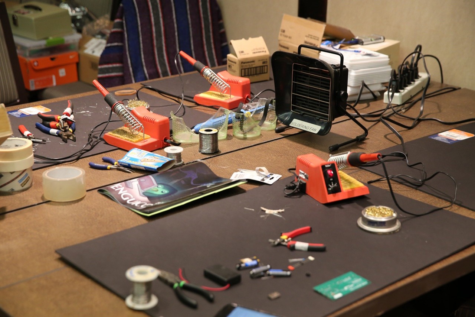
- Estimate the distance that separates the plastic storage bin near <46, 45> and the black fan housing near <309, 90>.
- Roughly 1.92 metres.
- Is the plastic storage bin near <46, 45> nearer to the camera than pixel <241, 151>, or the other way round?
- Pixel <241, 151>.
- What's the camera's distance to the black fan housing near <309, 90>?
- Roughly 2.29 metres.
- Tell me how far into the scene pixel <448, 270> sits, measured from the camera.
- Roughly 1.73 metres.
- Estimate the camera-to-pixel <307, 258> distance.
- Roughly 1.74 metres.
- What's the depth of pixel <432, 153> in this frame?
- Roughly 2.21 metres.
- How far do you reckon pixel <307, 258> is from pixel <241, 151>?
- Roughly 0.56 metres.
